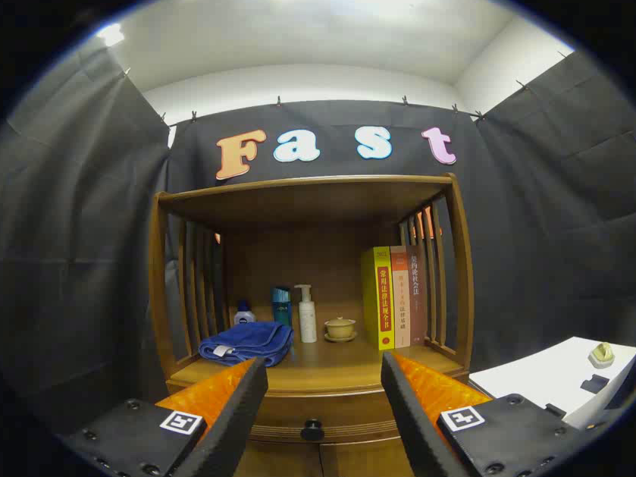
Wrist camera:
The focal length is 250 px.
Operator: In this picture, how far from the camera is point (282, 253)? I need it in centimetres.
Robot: 77.0
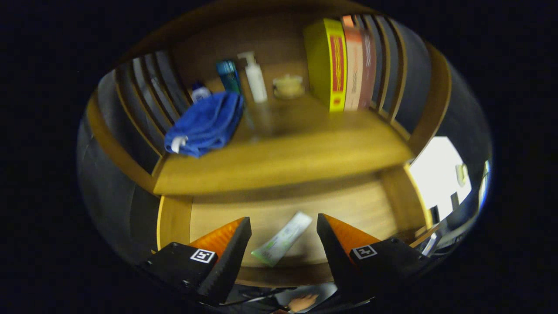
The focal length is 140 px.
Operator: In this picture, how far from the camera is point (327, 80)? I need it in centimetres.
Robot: 26.3
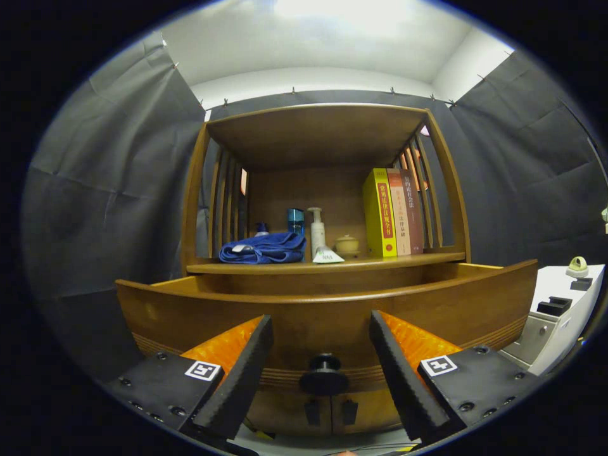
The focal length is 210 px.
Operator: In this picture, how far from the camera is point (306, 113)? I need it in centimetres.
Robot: 42.3
